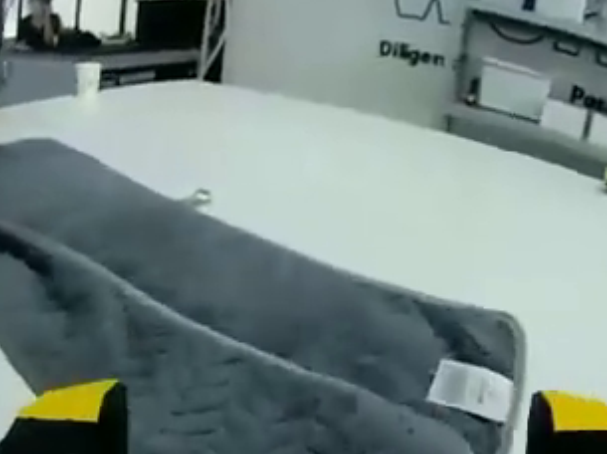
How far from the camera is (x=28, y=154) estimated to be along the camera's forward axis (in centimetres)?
51.0

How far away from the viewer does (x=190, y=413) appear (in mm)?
200

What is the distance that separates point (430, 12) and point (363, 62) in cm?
57.3

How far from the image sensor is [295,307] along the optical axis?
11.84 inches

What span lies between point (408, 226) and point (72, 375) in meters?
0.379

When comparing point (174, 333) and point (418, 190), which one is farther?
point (418, 190)

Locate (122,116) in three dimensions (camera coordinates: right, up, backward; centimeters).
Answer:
(-37.1, 22.0, -78.1)

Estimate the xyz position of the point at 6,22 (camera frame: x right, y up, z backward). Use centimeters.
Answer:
(-495.9, 326.8, -506.6)

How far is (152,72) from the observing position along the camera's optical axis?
255.3cm

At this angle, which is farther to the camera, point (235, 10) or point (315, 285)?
point (235, 10)

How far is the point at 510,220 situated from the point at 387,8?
238.5cm

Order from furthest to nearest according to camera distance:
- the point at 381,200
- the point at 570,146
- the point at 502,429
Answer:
the point at 570,146
the point at 381,200
the point at 502,429

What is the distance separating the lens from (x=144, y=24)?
370.5 cm

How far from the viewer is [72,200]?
15.95 inches

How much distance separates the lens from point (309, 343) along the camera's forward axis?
267 mm

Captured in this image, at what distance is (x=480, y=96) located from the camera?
6.746ft

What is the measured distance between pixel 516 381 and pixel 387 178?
1.409 feet

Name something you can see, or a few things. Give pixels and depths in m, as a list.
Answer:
- white care label [468, 389]: 0.230 m
